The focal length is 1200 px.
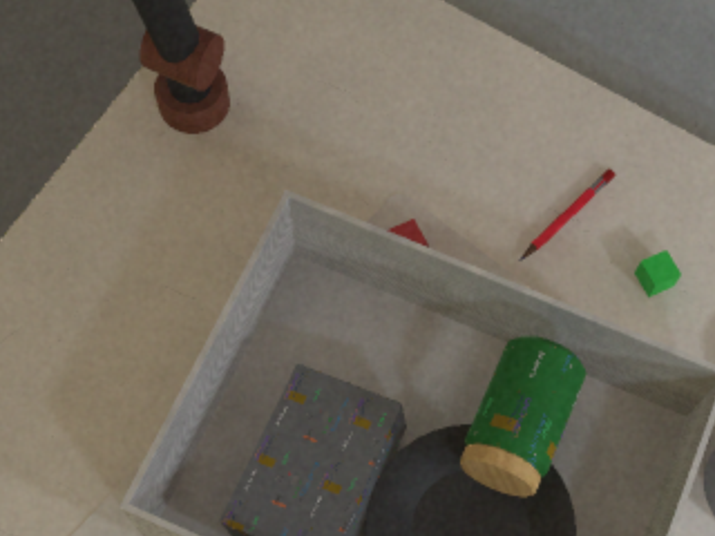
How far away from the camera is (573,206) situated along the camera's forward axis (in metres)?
1.149

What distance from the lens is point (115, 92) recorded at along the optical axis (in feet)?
6.486

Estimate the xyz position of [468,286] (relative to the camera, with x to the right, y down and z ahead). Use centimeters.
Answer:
(9.5, 1.7, 102.9)

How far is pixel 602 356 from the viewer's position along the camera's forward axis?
40.72 inches

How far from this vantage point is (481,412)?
953 millimetres

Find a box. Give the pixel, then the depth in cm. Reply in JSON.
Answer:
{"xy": [316, 472], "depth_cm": 98.0}

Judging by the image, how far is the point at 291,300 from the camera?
1114 millimetres

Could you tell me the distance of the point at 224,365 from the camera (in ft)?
3.405

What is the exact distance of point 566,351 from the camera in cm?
95.8

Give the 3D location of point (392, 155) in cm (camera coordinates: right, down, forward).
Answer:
(3.4, -10.9, 118.1)

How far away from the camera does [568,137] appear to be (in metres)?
1.191
